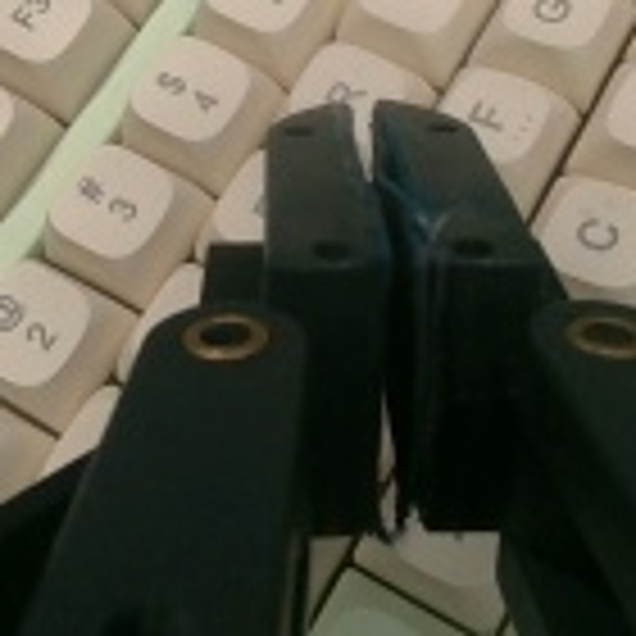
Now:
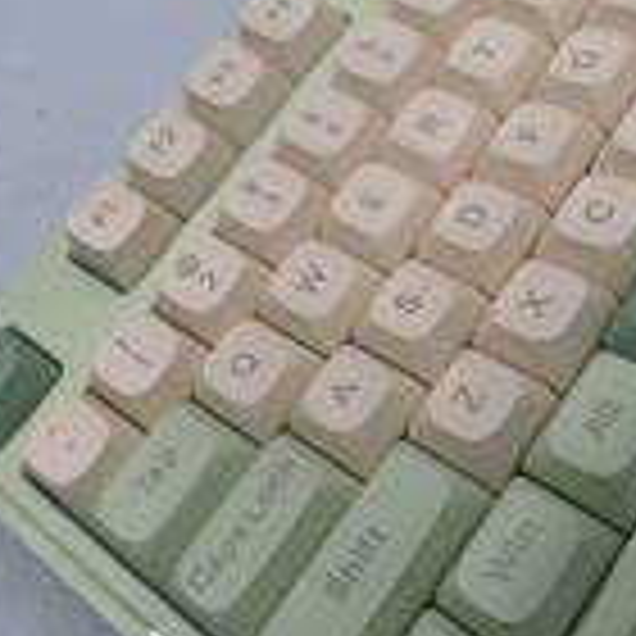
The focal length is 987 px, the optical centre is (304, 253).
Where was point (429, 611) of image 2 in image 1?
out of view
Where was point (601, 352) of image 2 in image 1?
hidden
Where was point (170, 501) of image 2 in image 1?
out of view
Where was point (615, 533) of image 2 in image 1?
out of view
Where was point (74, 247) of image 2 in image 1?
out of view
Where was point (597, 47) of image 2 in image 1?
out of view
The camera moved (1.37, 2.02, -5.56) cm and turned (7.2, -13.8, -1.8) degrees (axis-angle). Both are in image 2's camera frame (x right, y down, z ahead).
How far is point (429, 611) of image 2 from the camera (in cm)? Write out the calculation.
Match in image 1: out of view, so can't triangulate
Depth ~ 14.2 cm
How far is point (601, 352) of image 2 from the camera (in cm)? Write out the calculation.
Match in image 1: hidden, so can't triangulate
Depth ~ 15.3 cm
